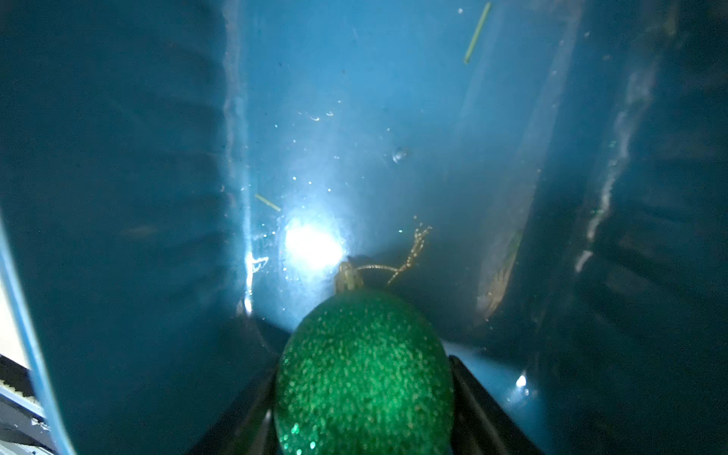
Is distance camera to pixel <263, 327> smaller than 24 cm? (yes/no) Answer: Yes.
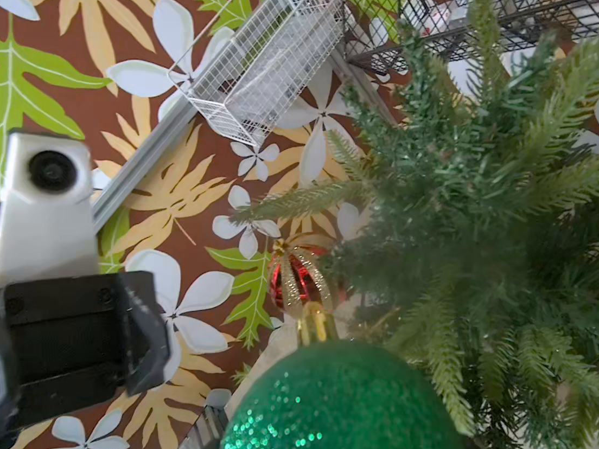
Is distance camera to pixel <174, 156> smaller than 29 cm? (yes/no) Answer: No.
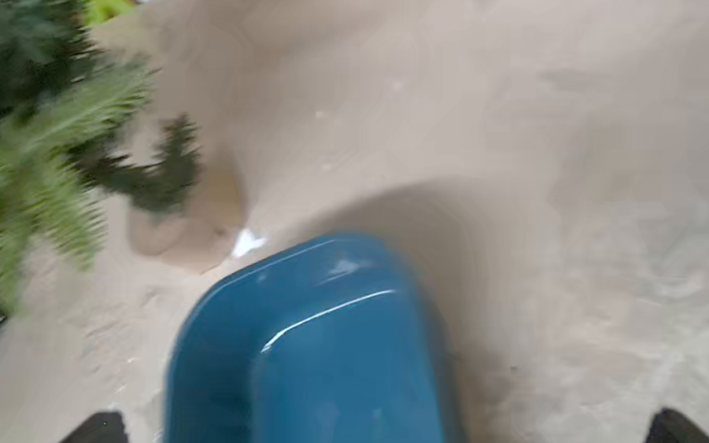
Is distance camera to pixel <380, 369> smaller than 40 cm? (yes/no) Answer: Yes.
